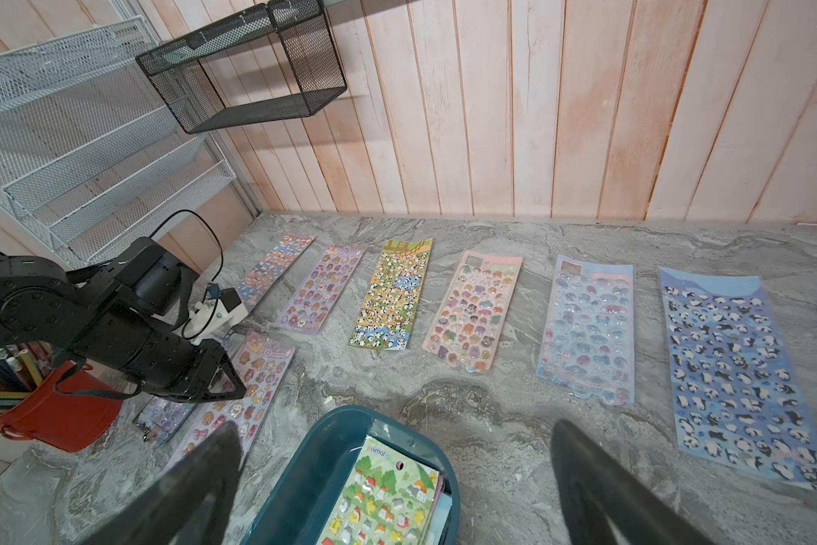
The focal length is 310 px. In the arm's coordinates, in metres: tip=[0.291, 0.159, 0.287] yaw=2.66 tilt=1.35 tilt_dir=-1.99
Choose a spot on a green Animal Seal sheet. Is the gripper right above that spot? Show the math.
Green Animal Seal sheet: at (389, 493)
Spot straight below the gripper: below the image
Offset right in the image ~ -0.085 m
Offset up in the image ~ 0.064 m
Image right, in the arm's axes = (cos(yaw), sin(yaw)) = (cos(2.66), sin(2.66)) = (-0.886, 0.463)
Image up, in the arm's axes = (-sin(yaw), cos(yaw)) = (-0.463, -0.886)
Move = offset right * image right + offset up * image up = -0.085 * (-0.886, 0.463) + 0.064 * (-0.463, -0.886) = (0.046, -0.096) m
Goal = tip + move = (0.291, 0.159) + (0.046, -0.096) = (0.337, 0.063) m
Distance to move = sqrt(0.046**2 + (-0.096)**2) = 0.106 m
Lined up (within 0.02 m)? 0.106 >= 0.02, so no
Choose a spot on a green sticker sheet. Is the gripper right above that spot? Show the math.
Green sticker sheet: at (383, 330)
Spot straight below the gripper: below the image
Offset right in the image ~ -0.103 m
Offset up in the image ~ 0.269 m
Image right, in the arm's axes = (cos(yaw), sin(yaw)) = (cos(2.66), sin(2.66)) = (-0.886, 0.463)
Image up, in the arm's axes = (-sin(yaw), cos(yaw)) = (-0.463, -0.886)
Move = offset right * image right + offset up * image up = -0.103 * (-0.886, 0.463) + 0.269 * (-0.463, -0.886) = (-0.033, -0.286) m
Goal = tip + move = (0.291, 0.159) + (-0.033, -0.286) = (0.258, -0.127) m
Distance to move = sqrt((-0.033)**2 + (-0.286)**2) = 0.288 m
Lined up (within 0.02 m)? 0.288 >= 0.02, so no
